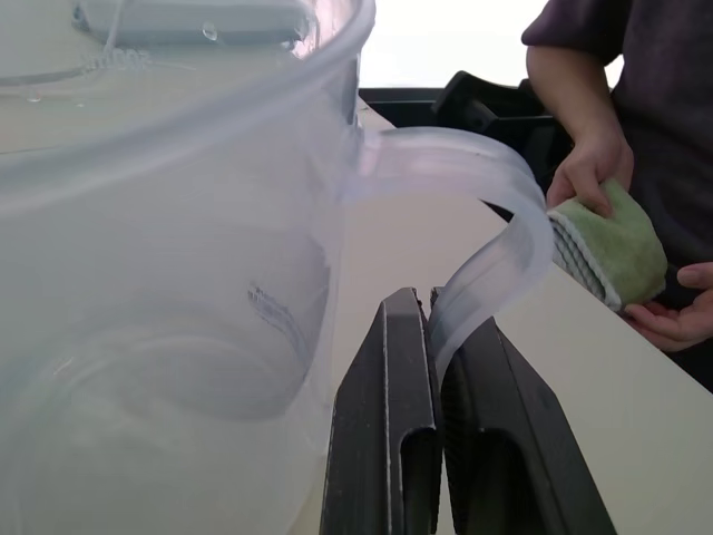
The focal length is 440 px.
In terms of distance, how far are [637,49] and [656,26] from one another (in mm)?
30

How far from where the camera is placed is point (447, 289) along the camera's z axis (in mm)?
77

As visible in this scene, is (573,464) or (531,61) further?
(531,61)

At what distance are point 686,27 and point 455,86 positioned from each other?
1.079 ft

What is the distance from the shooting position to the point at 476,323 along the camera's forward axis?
2.77 inches

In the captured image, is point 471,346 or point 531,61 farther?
point 531,61

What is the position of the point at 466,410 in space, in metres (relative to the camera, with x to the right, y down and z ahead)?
(0.016, 0.021, 0.062)

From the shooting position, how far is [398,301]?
77 mm

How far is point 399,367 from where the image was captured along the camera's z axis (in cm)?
6.6

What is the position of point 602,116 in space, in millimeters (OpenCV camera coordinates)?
(295, -175, 524)

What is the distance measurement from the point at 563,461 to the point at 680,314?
0.46 m

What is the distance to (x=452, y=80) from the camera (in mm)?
708

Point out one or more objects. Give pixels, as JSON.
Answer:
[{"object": "clear plastic cup", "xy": [168, 279]}, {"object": "green cloth", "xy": [613, 251]}]

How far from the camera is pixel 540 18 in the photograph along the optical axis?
59.5 cm

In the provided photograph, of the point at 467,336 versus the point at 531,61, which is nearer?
the point at 467,336

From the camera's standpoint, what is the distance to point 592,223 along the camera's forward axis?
0.44 m

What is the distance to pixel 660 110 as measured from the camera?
1.540 feet

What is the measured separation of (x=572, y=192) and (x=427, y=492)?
497mm
